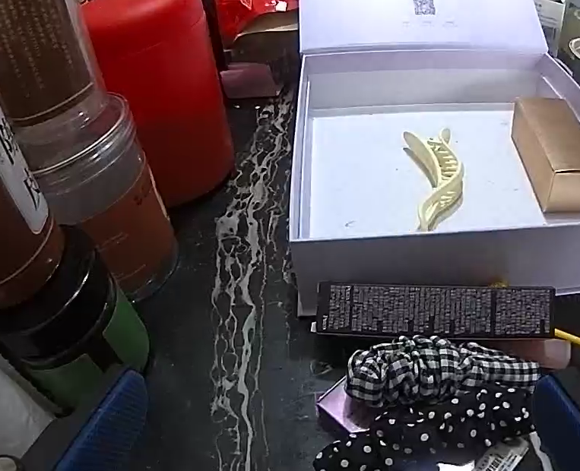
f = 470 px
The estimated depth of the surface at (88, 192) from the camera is 22.6 cm.
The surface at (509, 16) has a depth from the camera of 35.5 cm.
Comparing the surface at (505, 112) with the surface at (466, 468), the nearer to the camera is the surface at (466, 468).
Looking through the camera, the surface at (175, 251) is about 30.3 cm away.
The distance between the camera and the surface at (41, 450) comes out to 7.4 cm.
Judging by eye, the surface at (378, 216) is 30.3 cm from the camera.
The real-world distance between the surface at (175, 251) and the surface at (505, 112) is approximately 30.2 cm.
